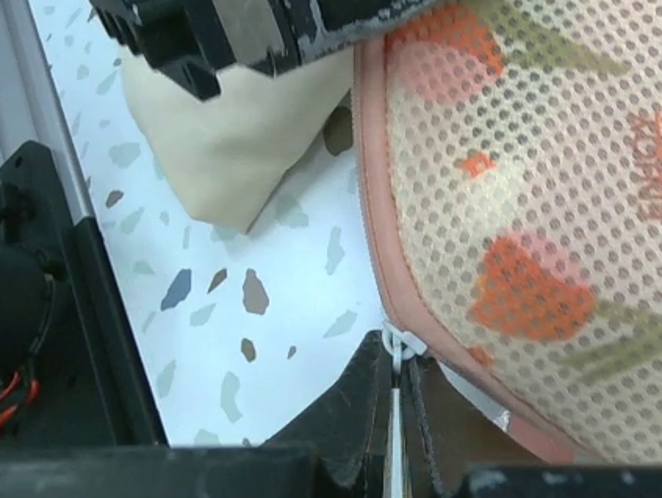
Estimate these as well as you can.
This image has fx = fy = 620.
As far as I can tell, the surface at (399, 0) is 109mm from the camera.
The estimated distance from the surface at (399, 0) to the surface at (327, 274) is 135mm.
The distance of the surface at (633, 303) from the surface at (230, 288) is about 177mm.
The photo places the surface at (451, 132) at a depth of 129mm.
Looking through the camera, the surface at (327, 274) is about 232mm away.
The photo places the surface at (230, 288) at a depth of 258mm.
As far as I can tell, the surface at (360, 229) is 230mm from the camera.
From where the picture was taken, the surface at (633, 303) is about 110mm away.
